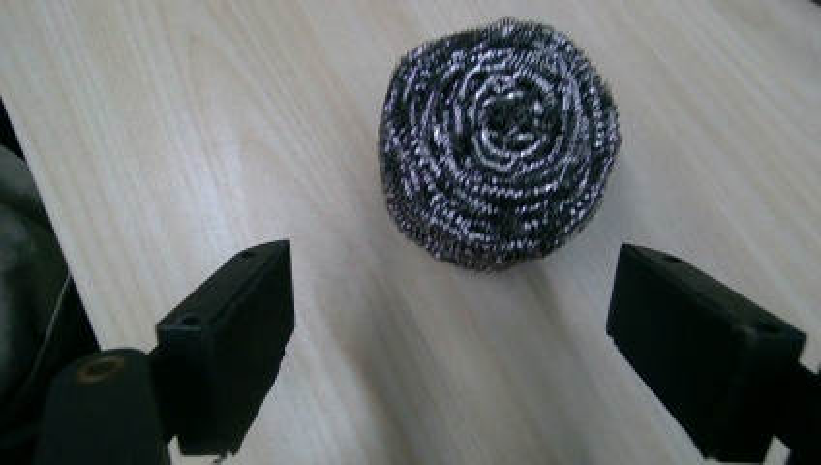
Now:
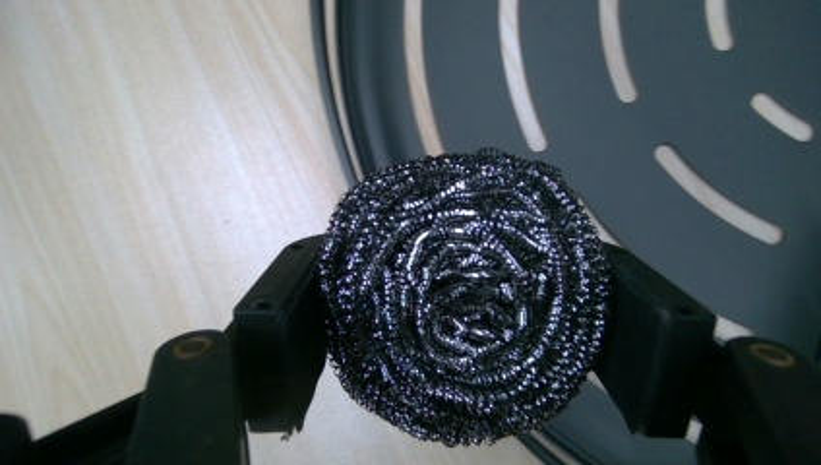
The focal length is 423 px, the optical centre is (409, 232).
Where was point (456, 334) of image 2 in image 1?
moved
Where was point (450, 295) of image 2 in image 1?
moved
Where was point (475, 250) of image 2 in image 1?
moved
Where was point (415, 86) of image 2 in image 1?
out of view
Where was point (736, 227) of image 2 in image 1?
out of view
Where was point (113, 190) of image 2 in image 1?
out of view
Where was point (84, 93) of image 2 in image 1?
out of view
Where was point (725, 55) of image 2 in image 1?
out of view
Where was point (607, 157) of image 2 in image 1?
out of view
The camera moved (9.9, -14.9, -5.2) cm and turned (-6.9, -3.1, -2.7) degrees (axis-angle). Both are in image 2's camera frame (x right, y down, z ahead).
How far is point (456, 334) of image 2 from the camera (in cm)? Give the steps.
Match in image 1: it moved, so can't triangulate
Depth by eye ≈ 6.4 cm
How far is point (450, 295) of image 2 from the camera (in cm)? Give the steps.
Match in image 1: it moved, so can't triangulate
Depth by eye ≈ 6.3 cm
